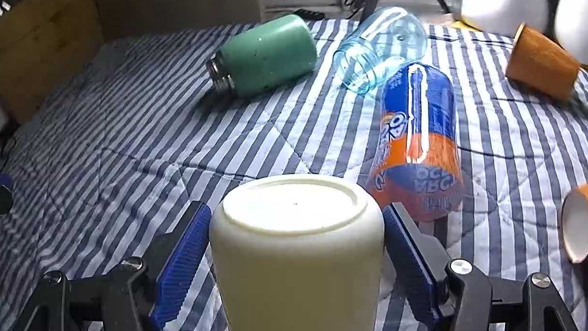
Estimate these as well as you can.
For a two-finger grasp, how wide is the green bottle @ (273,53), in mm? Approximately 73 millimetres.
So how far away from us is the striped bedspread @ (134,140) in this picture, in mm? Approximately 329 millimetres.
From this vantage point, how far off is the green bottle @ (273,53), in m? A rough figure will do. Approximately 0.32 metres.
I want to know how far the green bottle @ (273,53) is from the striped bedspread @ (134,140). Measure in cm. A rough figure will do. Approximately 20 centimetres.
